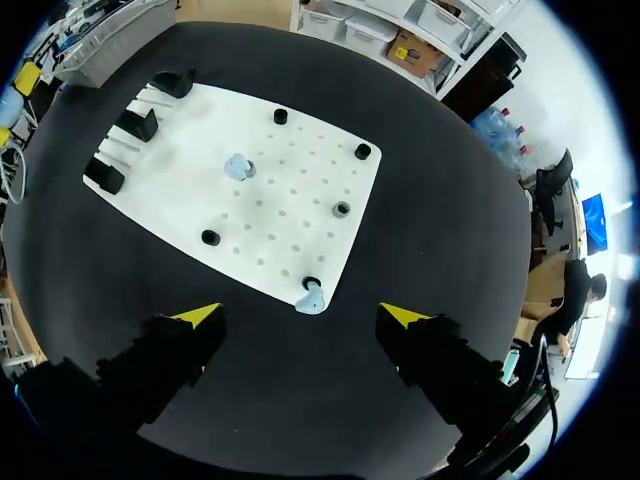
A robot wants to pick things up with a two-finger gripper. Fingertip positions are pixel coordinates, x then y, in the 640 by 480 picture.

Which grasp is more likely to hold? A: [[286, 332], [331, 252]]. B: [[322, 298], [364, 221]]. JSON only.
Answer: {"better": "A", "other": "finger_hits_object"}

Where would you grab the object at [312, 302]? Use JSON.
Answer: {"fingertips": [[282, 282], [332, 300]]}

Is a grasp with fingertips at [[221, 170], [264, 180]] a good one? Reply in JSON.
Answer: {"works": true}

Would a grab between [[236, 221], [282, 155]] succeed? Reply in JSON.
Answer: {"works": false, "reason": "slips"}

